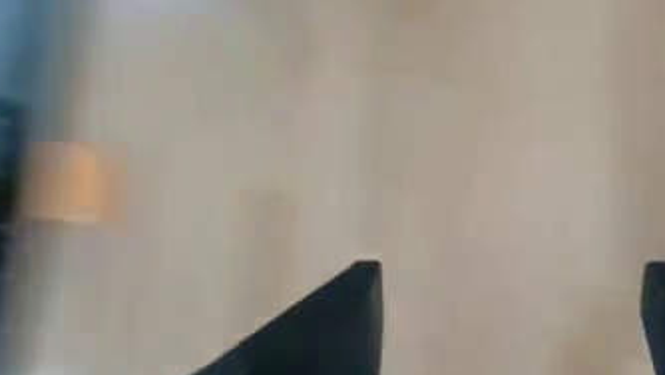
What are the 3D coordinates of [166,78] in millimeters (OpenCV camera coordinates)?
(-142, -95, 593)

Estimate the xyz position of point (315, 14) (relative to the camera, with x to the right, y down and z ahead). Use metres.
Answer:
(-0.013, -0.148, 0.561)

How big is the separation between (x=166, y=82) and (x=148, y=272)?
16.5cm

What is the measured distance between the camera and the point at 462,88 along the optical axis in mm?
501

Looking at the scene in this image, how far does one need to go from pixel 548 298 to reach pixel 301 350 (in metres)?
0.406

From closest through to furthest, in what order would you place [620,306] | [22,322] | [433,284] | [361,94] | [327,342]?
[327,342], [620,306], [433,284], [361,94], [22,322]

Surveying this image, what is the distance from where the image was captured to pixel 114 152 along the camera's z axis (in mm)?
589

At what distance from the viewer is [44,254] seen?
586mm

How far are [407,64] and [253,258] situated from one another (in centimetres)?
19.7

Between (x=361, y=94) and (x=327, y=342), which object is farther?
(x=361, y=94)

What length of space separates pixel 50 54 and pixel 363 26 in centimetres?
29.8

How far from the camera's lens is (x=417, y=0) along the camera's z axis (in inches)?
21.02

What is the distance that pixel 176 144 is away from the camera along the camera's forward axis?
1.878 ft

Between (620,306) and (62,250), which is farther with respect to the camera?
(62,250)

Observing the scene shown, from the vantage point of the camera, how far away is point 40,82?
63.5 centimetres

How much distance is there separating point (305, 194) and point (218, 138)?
95 millimetres

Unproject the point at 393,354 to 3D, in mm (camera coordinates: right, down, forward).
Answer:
(45, 121, 469)

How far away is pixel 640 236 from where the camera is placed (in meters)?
0.430

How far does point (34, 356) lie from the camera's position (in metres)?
0.564

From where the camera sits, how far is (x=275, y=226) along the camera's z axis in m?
0.524

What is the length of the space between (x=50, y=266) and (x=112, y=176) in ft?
0.291

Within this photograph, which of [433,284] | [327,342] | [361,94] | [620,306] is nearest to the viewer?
[327,342]

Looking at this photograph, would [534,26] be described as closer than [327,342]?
No
